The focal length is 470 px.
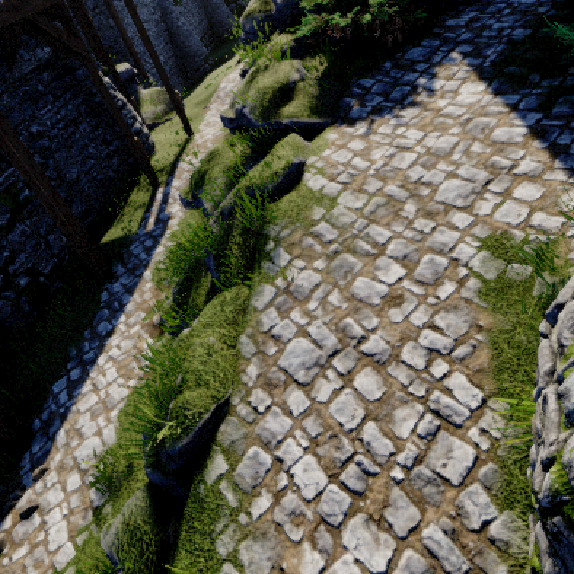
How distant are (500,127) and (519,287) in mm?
2549

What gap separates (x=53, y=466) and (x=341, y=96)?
784 centimetres

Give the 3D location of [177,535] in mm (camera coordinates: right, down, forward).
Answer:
(-1068, 2373, 4831)

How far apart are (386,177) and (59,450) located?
6619mm

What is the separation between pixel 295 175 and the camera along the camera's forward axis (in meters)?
7.14

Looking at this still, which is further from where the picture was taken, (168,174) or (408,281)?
(168,174)

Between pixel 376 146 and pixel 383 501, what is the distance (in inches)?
191

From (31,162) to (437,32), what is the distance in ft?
27.7

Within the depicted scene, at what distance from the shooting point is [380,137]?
704cm

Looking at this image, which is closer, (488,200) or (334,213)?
(488,200)

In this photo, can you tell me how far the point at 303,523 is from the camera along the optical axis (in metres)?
4.34

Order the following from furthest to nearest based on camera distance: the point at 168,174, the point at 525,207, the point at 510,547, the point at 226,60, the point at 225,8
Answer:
1. the point at 225,8
2. the point at 226,60
3. the point at 168,174
4. the point at 525,207
5. the point at 510,547

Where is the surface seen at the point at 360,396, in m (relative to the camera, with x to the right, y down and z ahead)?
(0.73, 1.05, 4.76)

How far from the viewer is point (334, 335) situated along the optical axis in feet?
17.2

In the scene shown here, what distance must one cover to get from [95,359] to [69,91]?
8962 mm

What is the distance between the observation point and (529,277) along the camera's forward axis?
4.65 m

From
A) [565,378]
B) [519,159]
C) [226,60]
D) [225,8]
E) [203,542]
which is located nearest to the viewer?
[565,378]

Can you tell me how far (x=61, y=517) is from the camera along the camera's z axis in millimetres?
6816

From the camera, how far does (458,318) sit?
15.8ft

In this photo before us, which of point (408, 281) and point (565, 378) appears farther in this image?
point (408, 281)

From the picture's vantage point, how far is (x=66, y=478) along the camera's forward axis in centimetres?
724

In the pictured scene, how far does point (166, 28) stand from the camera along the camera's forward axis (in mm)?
28758

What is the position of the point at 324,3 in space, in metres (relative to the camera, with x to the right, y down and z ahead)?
(0.74, -5.63, 8.65)
